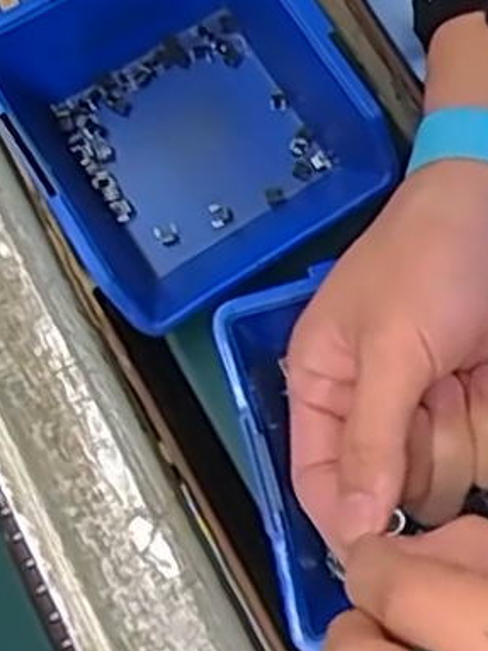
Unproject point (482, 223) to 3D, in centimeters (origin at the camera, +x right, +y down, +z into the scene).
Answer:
(7.3, -3.1, 31.2)

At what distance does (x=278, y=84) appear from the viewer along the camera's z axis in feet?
1.46

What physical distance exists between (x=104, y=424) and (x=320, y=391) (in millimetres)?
76

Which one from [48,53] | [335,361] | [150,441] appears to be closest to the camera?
[335,361]

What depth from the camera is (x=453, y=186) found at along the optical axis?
316 mm

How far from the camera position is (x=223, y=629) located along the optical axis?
1.148ft

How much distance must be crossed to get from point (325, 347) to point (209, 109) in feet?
0.52

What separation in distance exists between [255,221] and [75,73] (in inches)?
3.87

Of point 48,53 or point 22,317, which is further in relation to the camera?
point 48,53

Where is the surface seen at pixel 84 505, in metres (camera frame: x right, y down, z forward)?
(-0.051, 0.058, 0.360)

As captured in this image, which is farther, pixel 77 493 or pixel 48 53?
pixel 48 53

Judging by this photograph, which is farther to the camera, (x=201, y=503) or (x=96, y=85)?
(x=96, y=85)

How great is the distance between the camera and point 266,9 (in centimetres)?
44.5

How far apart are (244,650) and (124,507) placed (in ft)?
0.19

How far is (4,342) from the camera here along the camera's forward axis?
0.37m

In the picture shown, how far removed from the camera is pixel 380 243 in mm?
318

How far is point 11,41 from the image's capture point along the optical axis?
40.3 centimetres

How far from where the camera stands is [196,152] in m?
0.44

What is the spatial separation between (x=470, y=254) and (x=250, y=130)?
0.528 feet

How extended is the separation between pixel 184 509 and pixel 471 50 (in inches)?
7.23

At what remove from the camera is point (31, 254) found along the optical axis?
1.231ft

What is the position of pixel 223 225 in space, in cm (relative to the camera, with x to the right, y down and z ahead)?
(-0.8, -4.2, 43.4)

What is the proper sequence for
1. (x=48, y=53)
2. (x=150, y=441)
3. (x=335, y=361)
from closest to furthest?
(x=335, y=361) → (x=150, y=441) → (x=48, y=53)
